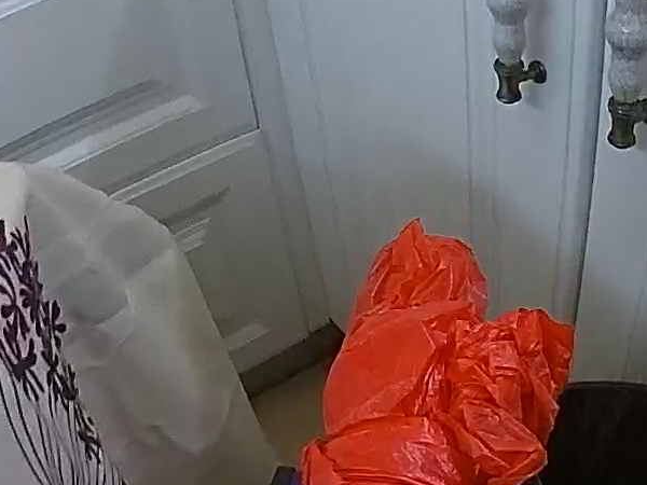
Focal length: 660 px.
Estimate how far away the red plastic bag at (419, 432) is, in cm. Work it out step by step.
True size ≈ 4.0 cm
Edges: (323, 409), (543, 463)
Apparent size = √((543 − 323)² + (463 − 409)²) = 227 px
Distance = focal length × true size / apparent size = 660 × 4.0 / 227 = 11.6 cm
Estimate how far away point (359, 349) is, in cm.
12.4
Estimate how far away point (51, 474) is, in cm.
18.1
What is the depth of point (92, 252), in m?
0.302
